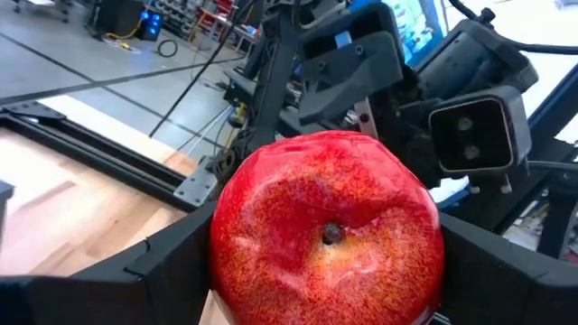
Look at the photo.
(1) Ranking point (x=175, y=97) and point (x=348, y=40) by distance from the camera, which comes out farther?
Solution: point (x=175, y=97)
(2) Depth difference? point (x=70, y=270) vs. point (x=468, y=166). Report lengths in cm.
Solution: 14.0 centimetres
(3) How far is point (x=93, y=34) from where the picture was taken, in cm?
Solution: 345.3 centimetres
(4) Which of point (x=520, y=308) and point (x=39, y=255) is at the greater distance from the camera?
Solution: point (x=39, y=255)
(5) Taking depth into account, what's the distance between point (x=70, y=270) and point (x=93, y=34), in cm?
Solution: 413.4 centimetres
